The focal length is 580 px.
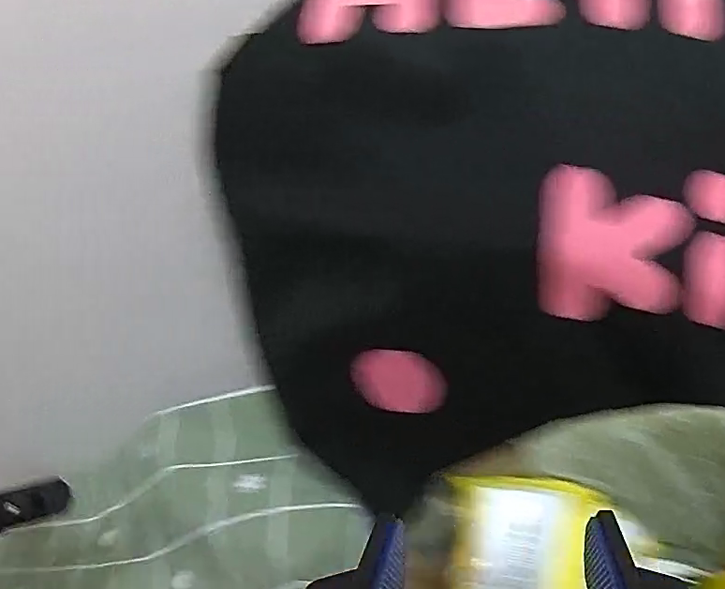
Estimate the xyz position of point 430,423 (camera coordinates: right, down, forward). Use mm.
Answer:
(32, 62, 273)

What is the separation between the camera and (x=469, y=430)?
0.265 m

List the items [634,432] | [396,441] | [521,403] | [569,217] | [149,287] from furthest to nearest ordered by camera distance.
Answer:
1. [149,287]
2. [396,441]
3. [521,403]
4. [569,217]
5. [634,432]

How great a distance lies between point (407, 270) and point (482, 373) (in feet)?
0.188

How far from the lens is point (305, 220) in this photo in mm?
281

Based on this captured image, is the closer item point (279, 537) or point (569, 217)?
point (569, 217)

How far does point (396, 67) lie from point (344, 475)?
0.212 meters

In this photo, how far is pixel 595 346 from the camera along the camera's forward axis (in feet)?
0.759

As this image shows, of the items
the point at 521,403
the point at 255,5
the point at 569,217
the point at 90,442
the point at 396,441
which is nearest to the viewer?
the point at 569,217

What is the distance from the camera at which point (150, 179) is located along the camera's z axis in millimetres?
364

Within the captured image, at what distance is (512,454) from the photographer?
0.215 meters

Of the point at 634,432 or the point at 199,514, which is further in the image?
the point at 199,514

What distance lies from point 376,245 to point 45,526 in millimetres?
422

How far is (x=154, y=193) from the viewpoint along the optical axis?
0.368 metres

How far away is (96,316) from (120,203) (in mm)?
91

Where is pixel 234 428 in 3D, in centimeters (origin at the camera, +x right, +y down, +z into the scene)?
(-8.8, 8.6, 37.8)

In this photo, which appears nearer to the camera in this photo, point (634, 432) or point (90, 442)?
point (634, 432)

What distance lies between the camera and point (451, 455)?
0.894ft

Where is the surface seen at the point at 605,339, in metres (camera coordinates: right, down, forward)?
(0.102, 0.017, 0.229)

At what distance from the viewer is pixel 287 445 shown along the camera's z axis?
36.1 cm

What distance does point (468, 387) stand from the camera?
0.259 m

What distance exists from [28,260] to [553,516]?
1.317ft

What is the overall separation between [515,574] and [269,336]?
191 mm
